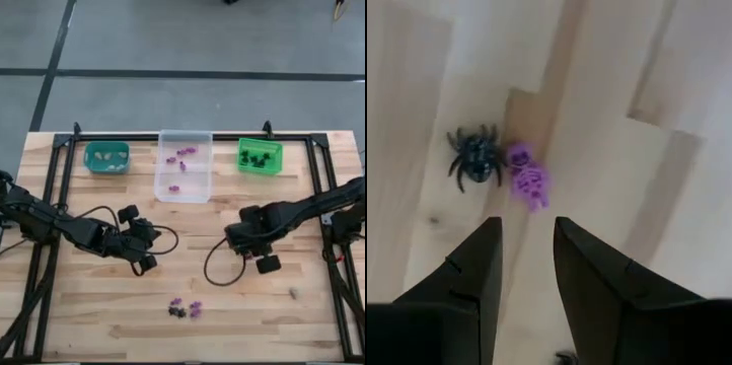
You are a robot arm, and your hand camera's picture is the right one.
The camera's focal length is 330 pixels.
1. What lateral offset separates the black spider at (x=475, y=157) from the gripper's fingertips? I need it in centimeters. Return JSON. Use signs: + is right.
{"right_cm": -2.3}
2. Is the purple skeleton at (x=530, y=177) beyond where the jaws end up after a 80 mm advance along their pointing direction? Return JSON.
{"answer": false}
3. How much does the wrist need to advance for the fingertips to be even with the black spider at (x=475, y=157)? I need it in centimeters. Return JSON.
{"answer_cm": 5.4}
